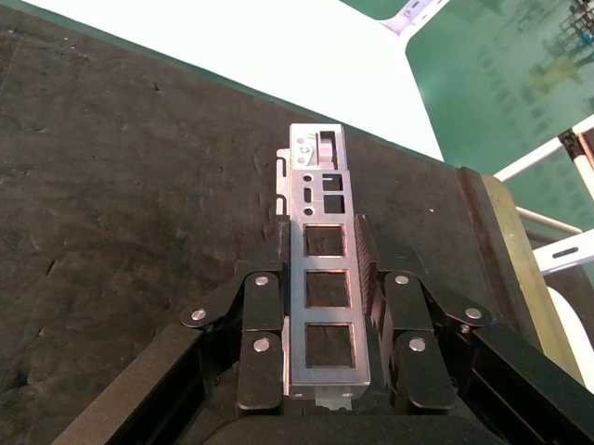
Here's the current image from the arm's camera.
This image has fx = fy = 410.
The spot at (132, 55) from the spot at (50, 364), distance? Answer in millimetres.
151 mm
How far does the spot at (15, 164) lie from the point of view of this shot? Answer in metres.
0.151 m
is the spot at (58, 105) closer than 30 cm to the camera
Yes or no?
yes
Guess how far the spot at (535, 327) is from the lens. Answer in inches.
11.3 in
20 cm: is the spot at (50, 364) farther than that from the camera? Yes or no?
no
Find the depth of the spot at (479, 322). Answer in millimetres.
103 mm
